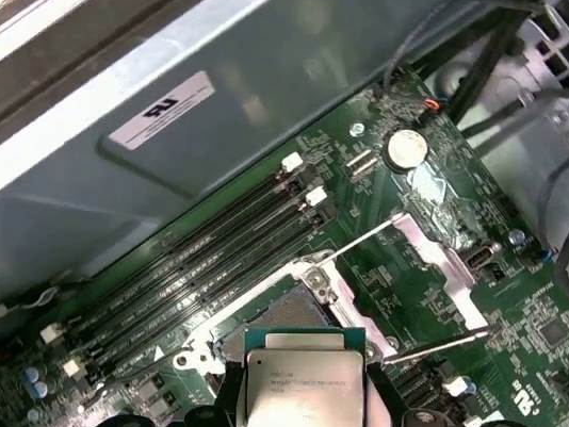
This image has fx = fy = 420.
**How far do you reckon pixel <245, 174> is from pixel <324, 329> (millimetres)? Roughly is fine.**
102

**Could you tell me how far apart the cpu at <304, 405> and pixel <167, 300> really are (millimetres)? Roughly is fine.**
105

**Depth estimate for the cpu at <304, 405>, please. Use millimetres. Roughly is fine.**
146

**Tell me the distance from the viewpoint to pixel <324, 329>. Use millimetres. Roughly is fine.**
156

